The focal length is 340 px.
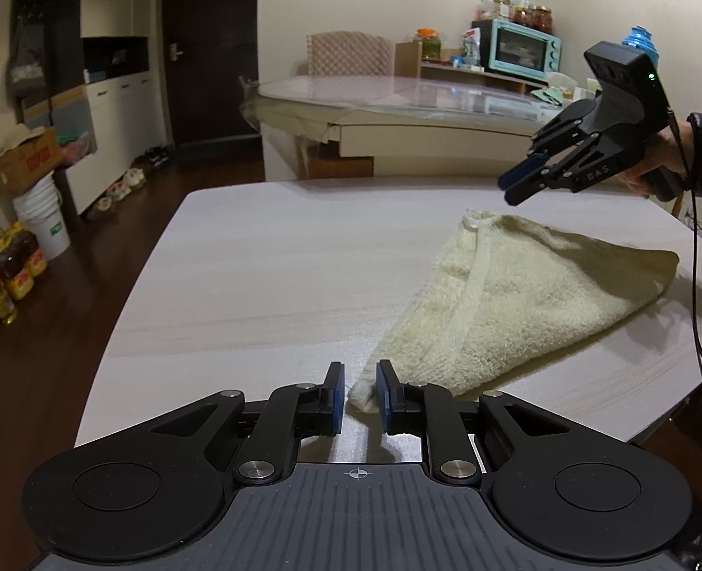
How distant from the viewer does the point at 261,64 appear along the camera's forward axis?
146.2 centimetres

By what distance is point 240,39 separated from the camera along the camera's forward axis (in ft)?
7.57

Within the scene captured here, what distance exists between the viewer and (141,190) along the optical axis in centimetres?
215.4

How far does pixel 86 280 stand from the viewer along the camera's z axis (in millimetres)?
1303

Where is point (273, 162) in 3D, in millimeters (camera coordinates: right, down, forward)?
(-449, -709, 1854)

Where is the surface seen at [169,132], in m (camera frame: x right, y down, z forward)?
(-1.742, -1.455, 2.706)

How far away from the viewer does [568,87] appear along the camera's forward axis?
873mm

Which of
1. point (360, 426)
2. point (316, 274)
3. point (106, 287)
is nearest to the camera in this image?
point (360, 426)

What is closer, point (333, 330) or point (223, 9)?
point (333, 330)

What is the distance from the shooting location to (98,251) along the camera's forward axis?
150.0 cm

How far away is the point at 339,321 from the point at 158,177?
276.0 cm

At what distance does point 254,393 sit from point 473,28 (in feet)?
6.37

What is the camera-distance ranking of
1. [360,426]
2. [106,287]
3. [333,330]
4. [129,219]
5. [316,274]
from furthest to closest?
1. [129,219]
2. [106,287]
3. [316,274]
4. [333,330]
5. [360,426]

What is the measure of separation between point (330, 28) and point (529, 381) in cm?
183.9

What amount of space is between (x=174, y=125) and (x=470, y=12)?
8.786ft

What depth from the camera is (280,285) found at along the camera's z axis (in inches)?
10.61

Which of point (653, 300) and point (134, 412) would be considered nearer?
point (134, 412)

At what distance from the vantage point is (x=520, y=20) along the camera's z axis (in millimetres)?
1233

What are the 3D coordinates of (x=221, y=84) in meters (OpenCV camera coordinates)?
(-1.170, -1.804, 2.534)

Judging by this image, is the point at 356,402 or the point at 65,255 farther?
the point at 65,255

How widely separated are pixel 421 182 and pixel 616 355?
311 mm

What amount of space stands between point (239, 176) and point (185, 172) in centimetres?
59.1

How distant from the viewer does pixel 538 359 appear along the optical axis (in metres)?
0.20
